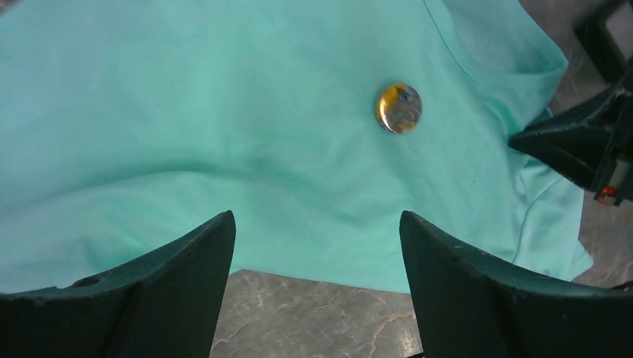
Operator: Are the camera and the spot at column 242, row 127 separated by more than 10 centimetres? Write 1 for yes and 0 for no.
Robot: 1
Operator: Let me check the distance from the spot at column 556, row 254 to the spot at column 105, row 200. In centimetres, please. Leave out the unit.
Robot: 44.4
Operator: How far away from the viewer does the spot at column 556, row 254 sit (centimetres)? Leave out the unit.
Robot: 34.1
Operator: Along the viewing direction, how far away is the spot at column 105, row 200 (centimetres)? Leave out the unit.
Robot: 27.1
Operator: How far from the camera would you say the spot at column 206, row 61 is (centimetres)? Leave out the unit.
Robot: 26.8
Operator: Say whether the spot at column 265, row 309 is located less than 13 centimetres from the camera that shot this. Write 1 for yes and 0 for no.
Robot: 0
